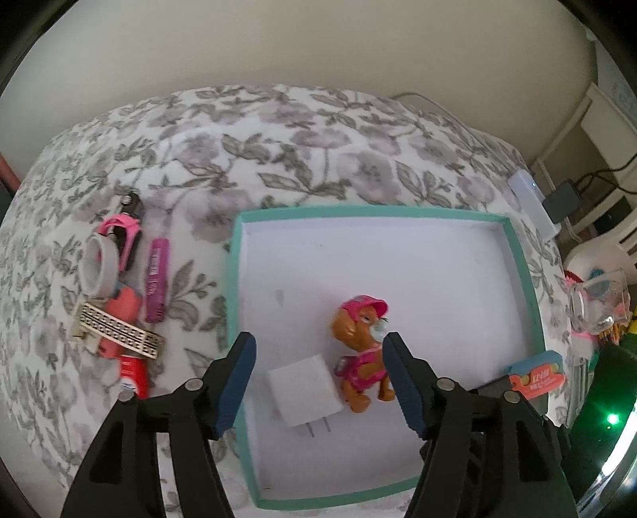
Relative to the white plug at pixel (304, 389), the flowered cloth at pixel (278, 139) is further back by 12 cm.
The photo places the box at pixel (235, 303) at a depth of 17 cm.
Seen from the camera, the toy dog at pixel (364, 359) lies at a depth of 15 cm.
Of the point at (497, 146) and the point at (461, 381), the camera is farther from the point at (497, 146).
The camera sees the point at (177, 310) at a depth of 19 cm.
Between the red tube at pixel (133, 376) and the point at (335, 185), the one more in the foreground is the red tube at pixel (133, 376).
